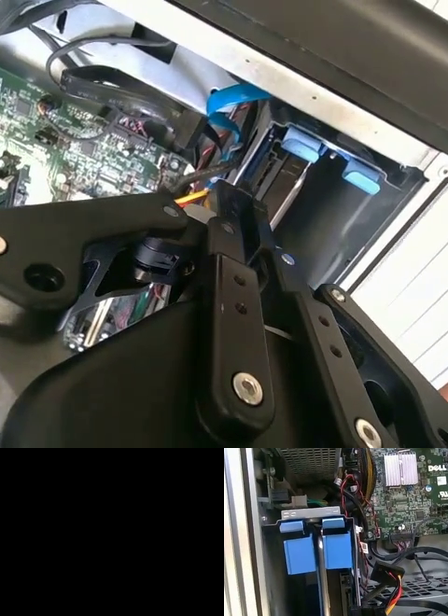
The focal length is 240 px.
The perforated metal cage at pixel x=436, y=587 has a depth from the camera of 27.3 centimeters.
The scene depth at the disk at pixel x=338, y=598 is 18.5 centimeters.
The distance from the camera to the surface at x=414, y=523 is 32.2 centimeters.
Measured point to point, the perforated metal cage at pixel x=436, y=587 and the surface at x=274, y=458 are 22.7 centimeters apart.
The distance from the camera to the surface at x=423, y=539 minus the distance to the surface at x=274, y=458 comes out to 12.7 centimeters.
